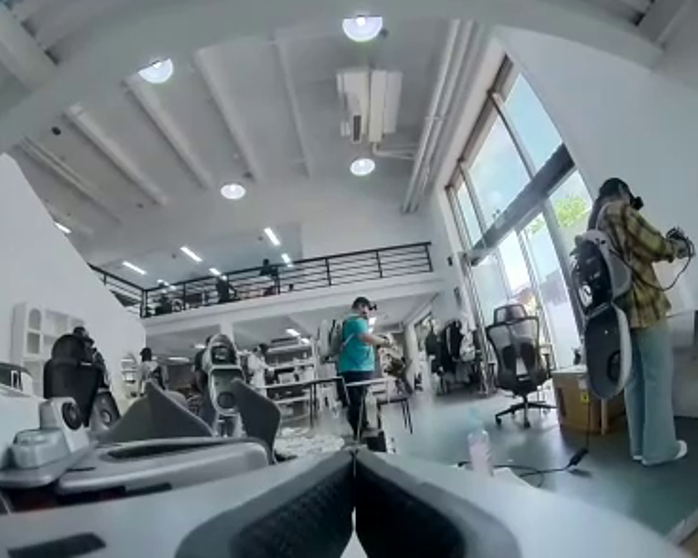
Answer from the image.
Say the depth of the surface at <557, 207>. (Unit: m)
2.96 m
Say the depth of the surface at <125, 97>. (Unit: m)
4.12 m
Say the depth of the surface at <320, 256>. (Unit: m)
6.89 m
